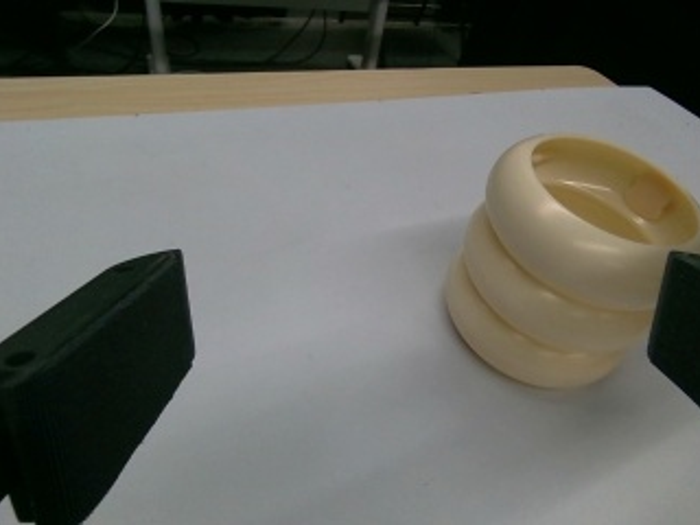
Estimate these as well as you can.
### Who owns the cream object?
Can't tell from the photo.

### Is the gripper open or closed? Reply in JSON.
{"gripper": "open"}

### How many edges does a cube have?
Twelve edges

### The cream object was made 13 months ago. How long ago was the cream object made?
It was made 13 months ago.

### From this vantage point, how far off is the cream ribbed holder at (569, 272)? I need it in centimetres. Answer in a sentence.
Looking through the camera, the cream ribbed holder at (569, 272) is about 18.3 centimeters away.

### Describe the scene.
A glossy cream object made of three rounded tiers, with a hollow top, stands on a white surface. Two dark gripper fingers reach in from the left and right edges. Behind the white surface are a strip of light wood and a dark background with metal legs and cables.

